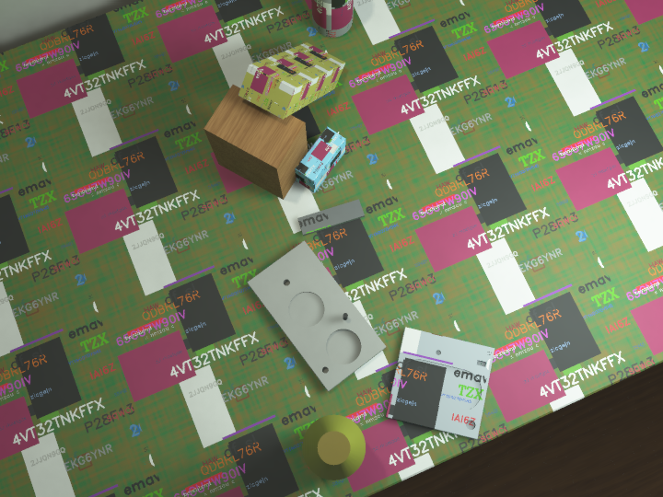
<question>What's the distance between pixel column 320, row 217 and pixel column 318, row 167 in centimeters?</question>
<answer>6.4</answer>
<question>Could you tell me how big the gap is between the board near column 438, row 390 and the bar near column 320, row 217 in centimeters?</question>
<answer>14.5</answer>
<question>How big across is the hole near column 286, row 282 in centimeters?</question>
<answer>0.8</answer>
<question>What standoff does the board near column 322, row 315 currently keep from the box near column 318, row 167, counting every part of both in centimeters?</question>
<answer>6.4</answer>
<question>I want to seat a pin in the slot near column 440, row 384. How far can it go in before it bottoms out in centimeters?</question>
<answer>0.3</answer>
